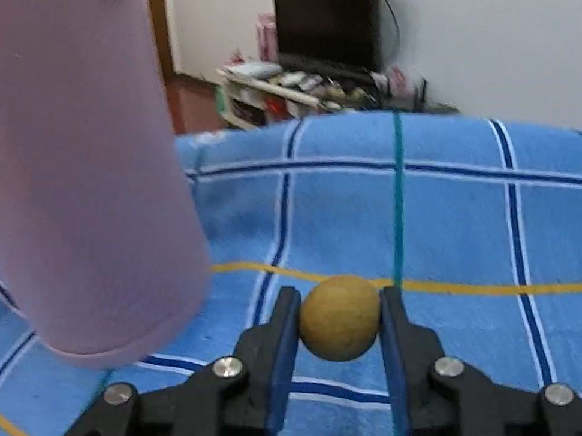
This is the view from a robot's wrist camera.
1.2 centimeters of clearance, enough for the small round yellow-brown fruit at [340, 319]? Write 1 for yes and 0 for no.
0
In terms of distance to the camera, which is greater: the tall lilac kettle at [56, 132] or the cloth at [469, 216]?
Looks like the cloth.
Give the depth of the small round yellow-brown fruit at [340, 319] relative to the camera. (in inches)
That's 4.0 inches.
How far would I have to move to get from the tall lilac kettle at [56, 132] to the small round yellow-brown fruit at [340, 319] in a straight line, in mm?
Straight line: 127 millimeters.
